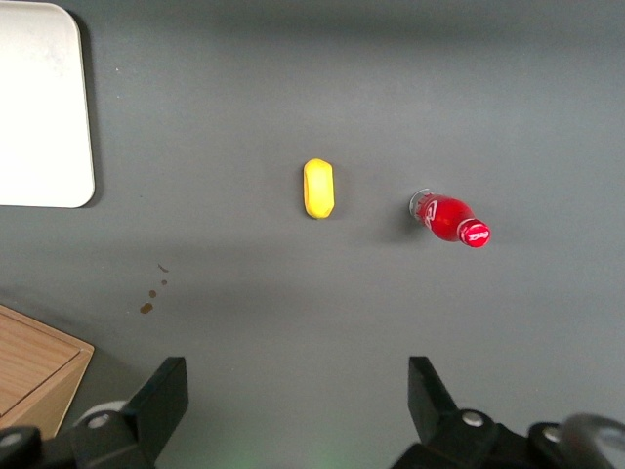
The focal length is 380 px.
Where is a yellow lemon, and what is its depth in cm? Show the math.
Location: (320, 188)
Edge pixels: (318, 158), (318, 218)
Size in the image = 218 − 158 = 60 px
Physical size ≈ 8.1 cm
Depth = focal length × physical size / size in the image = 380 × 8.1 / 60 = 51.3 cm
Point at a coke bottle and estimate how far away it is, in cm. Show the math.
Location: (446, 219)
Edge pixels: (442, 240), (457, 199)
Size in the image = √((457 − 442)² + (240 − 199)²) = 44 px
Physical size ≈ 5.3 cm
Depth = focal length × physical size / size in the image = 380 × 5.3 / 44 = 45.8 cm
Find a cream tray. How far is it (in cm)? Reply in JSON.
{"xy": [40, 103], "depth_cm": 51.1}
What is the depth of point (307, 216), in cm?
55.5
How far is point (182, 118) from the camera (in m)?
0.521
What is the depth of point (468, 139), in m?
0.535
